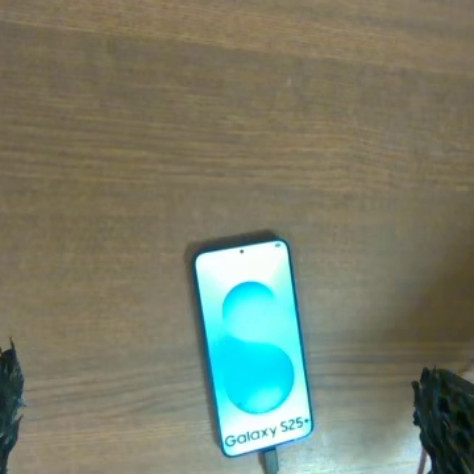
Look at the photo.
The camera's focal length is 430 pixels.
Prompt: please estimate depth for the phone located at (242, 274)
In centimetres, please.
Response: 32.0

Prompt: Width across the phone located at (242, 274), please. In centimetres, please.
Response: 7.4

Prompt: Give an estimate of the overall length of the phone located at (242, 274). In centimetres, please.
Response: 15.5

